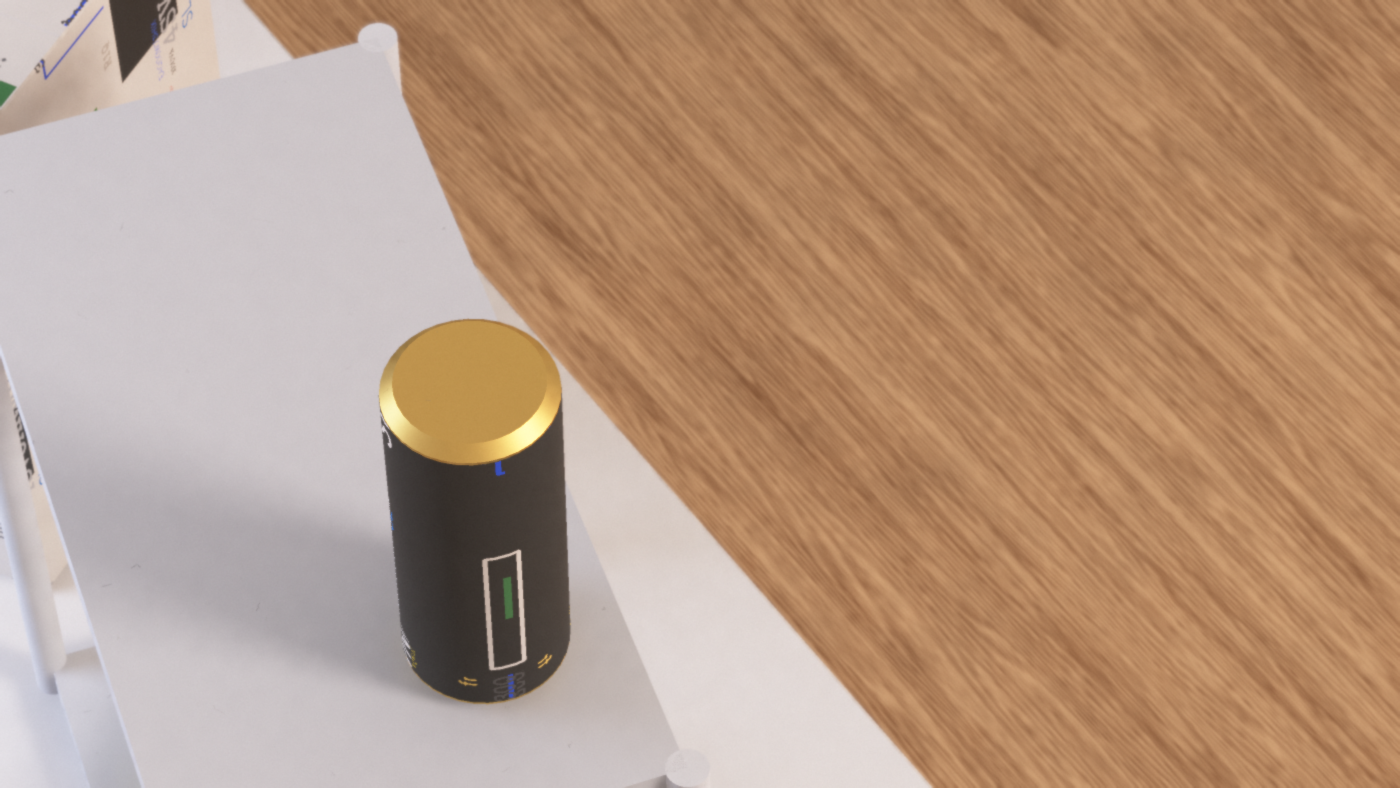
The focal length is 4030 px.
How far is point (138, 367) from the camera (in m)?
1.338
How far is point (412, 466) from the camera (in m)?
1.164
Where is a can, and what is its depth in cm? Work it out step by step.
Location: (477, 508)
Endpoints: (390, 516), (565, 506)
Size in pixels = √((565 - 390)² + (516 - 506)²) = 175 px
True size ≈ 5.2 cm
Distance = focal length × true size / size in pixels = 4030 × 5.2 / 175 = 119.7 cm
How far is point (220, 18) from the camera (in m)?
1.884
